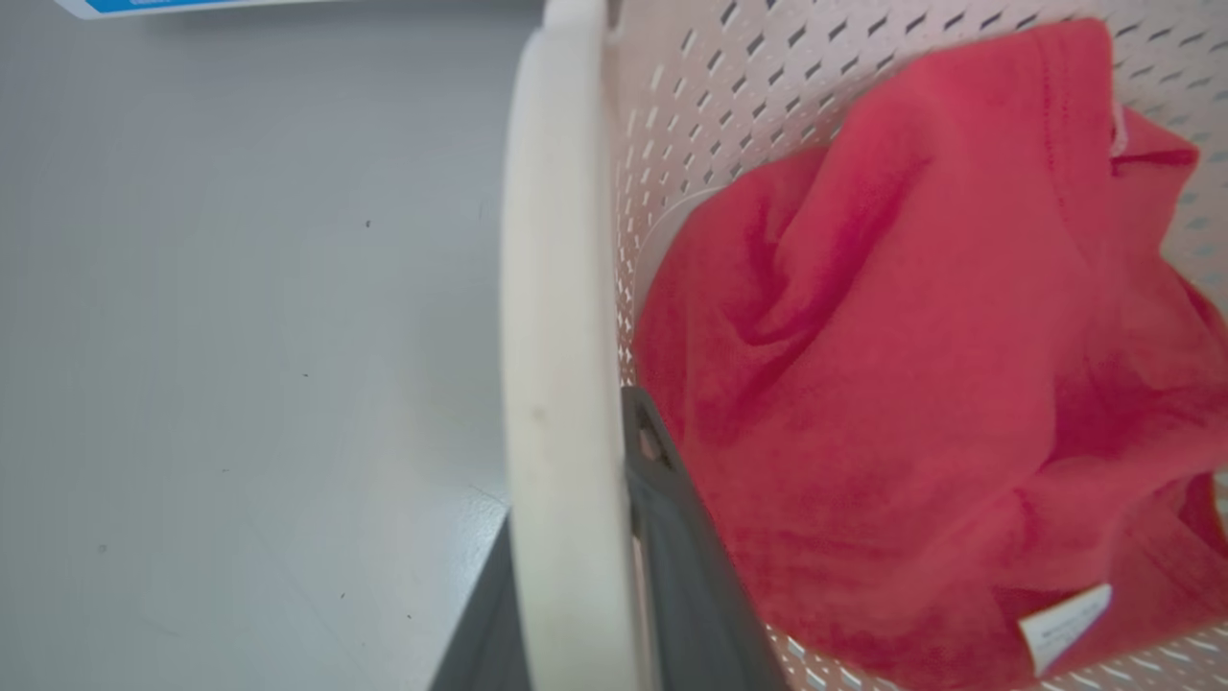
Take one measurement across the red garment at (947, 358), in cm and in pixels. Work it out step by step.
Physical span ≈ 15.2 cm
Endpoints: (864, 97), (1029, 612)
Apparent span = √((1029 − 864)² + (612 − 97)²) = 541 px
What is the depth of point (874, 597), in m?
0.126
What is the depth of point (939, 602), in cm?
12.8
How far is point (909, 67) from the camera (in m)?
0.131
